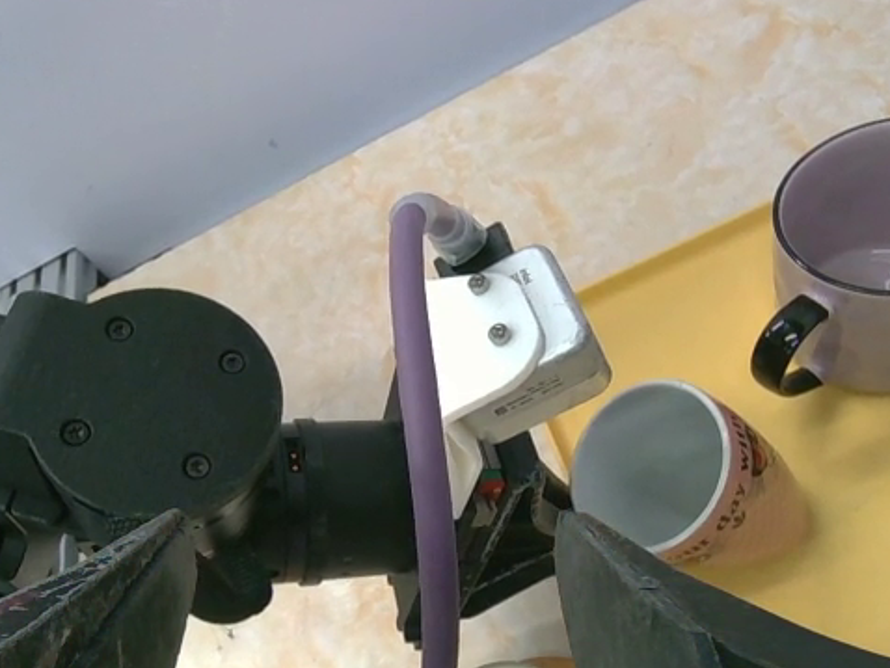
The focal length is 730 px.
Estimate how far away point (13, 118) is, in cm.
56.7
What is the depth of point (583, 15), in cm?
58.2
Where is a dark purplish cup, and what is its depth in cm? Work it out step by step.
Location: (883, 213)
Endpoints: (872, 123), (872, 391)
Apparent size = 391 - 123 = 268 px
True size: about 11.3 cm
Depth = focal length * true size / apparent size = 730 * 11.3 / 268 = 30.8 cm
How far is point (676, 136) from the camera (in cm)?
45.2
